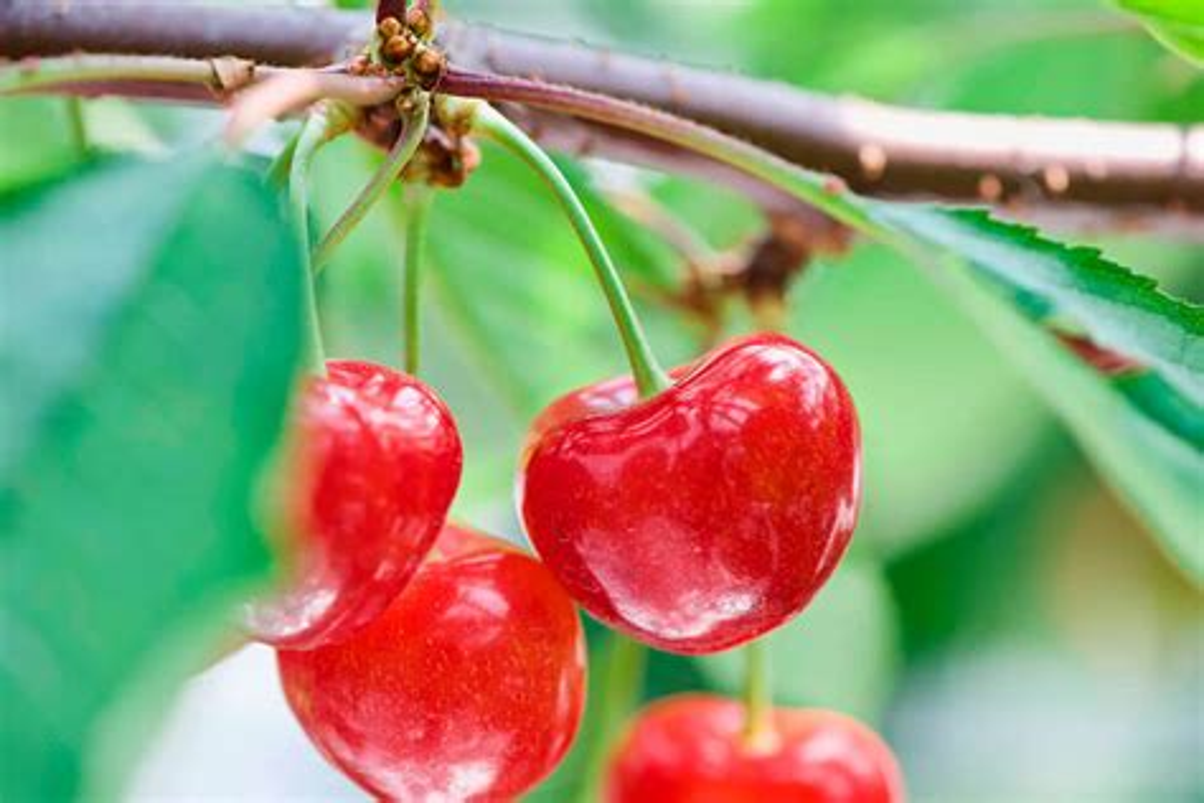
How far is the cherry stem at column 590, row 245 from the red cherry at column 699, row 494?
2 centimeters

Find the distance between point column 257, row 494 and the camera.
18 centimeters

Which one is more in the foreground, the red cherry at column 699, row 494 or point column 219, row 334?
point column 219, row 334

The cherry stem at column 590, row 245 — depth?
22 centimeters

